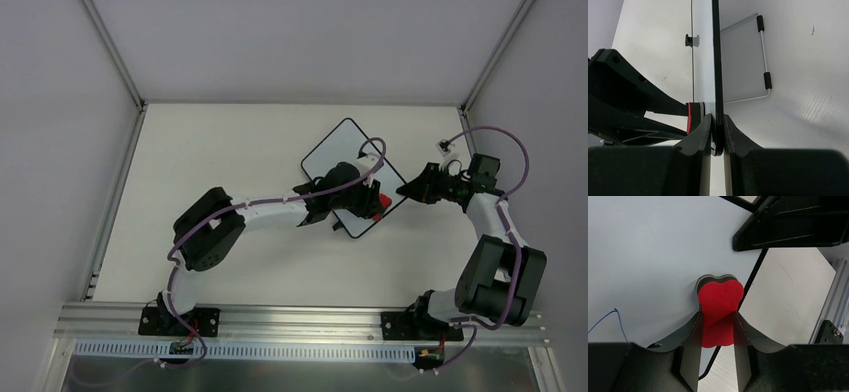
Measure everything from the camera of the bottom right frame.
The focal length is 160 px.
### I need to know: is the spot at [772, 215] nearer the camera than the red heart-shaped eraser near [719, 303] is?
yes

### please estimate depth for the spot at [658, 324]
14.8 cm

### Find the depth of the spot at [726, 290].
13.2 cm

